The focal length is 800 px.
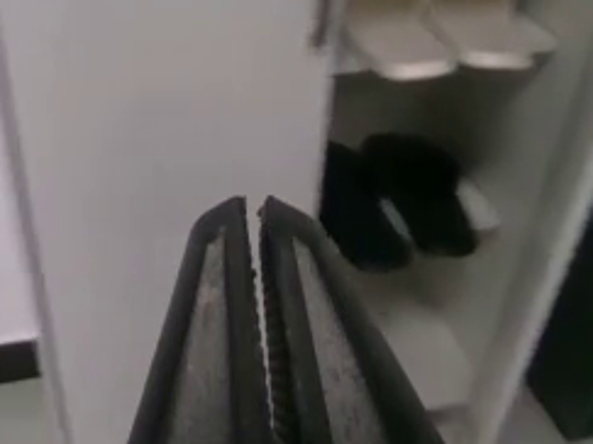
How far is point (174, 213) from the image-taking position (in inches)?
23.70

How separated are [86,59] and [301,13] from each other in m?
0.145

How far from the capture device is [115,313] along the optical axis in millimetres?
646

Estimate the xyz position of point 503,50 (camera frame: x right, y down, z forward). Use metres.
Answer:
(0.157, -0.133, 0.653)

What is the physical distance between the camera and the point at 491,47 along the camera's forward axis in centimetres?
66.1

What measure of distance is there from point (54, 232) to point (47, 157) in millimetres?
66

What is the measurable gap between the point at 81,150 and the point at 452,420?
1.925ft

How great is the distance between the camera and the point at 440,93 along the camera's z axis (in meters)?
0.905

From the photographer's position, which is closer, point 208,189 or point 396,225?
point 208,189

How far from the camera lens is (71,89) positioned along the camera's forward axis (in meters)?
0.509

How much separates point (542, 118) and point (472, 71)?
120mm

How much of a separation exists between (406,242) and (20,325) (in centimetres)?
48.8

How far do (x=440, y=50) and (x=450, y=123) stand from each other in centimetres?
25.5

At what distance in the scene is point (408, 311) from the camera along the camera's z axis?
39.02 inches

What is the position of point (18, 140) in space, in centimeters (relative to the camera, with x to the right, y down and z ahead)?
(-18.5, -5.5, 51.3)

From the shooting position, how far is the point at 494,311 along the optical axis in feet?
2.795

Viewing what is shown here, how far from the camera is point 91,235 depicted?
1.921ft

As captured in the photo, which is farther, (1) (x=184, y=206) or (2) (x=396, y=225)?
(2) (x=396, y=225)

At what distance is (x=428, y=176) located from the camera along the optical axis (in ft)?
2.781

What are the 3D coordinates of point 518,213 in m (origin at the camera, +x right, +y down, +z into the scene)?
(0.206, -0.007, 0.795)
